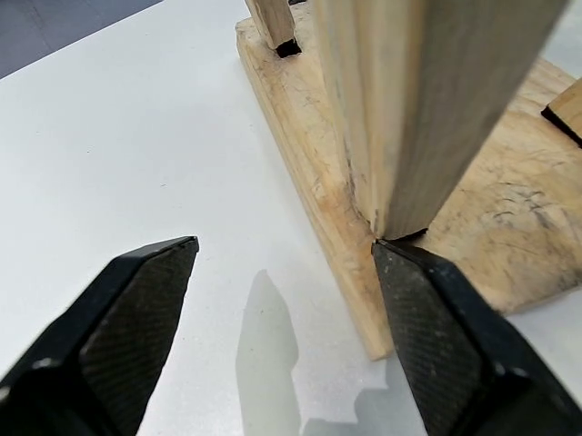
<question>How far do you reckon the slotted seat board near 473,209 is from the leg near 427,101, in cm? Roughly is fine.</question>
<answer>7 centimeters</answer>
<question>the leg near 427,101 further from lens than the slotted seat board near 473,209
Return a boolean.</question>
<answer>False</answer>
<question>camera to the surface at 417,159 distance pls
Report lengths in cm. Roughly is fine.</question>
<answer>6 centimeters</answer>
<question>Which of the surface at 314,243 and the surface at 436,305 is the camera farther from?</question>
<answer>The surface at 314,243</answer>
